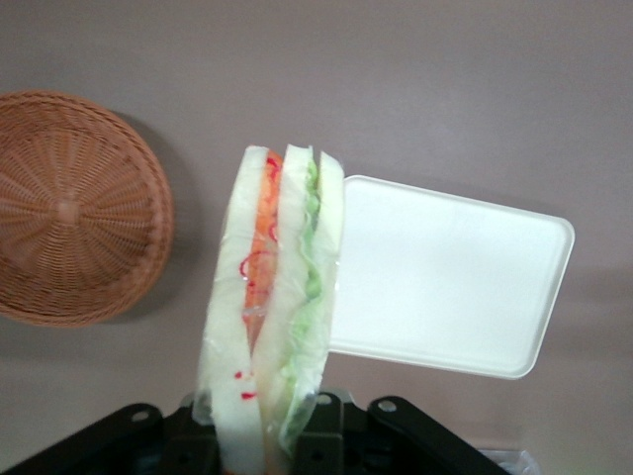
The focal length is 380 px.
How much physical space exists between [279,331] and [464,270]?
537 mm

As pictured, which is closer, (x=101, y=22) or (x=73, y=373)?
(x=101, y=22)

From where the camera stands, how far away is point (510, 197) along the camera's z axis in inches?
22.56

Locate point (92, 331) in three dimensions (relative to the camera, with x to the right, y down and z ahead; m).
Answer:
(-0.330, 0.129, 0.555)

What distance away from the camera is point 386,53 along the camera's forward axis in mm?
523

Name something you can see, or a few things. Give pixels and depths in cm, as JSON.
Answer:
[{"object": "sandwich", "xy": [272, 317], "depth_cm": 10.4}]

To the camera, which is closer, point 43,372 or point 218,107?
point 218,107

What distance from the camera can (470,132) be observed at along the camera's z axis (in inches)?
21.69

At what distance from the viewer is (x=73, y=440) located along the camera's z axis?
0.10 metres

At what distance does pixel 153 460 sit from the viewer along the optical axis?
4.01 inches

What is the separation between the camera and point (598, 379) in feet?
2.10

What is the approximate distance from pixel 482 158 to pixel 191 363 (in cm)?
52.9

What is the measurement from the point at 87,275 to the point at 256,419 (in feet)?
1.74

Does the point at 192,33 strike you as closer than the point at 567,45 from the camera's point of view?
Yes

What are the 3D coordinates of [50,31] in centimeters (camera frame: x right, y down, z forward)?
(-33.9, -26.7, 48.3)

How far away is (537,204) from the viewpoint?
578 mm

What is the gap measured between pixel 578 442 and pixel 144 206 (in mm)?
801

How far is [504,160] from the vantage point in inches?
22.15
